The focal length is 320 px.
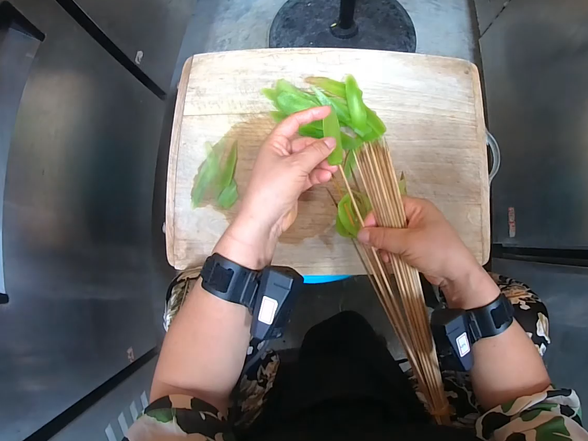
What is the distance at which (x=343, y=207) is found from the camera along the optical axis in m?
0.349

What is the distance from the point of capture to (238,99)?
45.4 cm

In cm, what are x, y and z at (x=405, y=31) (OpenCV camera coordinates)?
(29.4, -54.6, 76.5)

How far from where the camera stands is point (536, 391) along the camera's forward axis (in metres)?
0.228

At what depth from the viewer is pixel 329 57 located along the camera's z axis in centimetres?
44.1

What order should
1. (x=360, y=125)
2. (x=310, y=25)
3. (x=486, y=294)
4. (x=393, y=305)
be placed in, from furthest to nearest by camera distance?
(x=310, y=25) > (x=360, y=125) > (x=393, y=305) > (x=486, y=294)

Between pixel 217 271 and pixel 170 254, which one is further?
pixel 170 254

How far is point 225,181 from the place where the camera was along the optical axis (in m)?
0.443

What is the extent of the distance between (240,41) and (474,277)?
0.888 meters

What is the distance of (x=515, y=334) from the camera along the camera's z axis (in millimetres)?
256

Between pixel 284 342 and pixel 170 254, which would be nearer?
pixel 170 254

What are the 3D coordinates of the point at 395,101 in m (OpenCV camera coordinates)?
(0.145, -0.175, 0.432)

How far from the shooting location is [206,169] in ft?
1.497

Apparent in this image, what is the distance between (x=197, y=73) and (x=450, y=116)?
1.329 feet

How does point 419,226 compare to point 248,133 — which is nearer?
point 419,226

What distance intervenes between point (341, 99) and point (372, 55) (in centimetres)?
9.2

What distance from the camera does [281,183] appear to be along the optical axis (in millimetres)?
289

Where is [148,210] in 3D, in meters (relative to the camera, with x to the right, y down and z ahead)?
(-0.327, -0.016, 0.661)

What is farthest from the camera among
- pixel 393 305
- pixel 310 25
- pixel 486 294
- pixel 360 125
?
pixel 310 25

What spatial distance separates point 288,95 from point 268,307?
28.8cm

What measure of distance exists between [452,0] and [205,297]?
112.9 centimetres

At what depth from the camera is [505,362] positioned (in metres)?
0.251

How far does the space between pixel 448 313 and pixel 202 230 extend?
34.0 centimetres
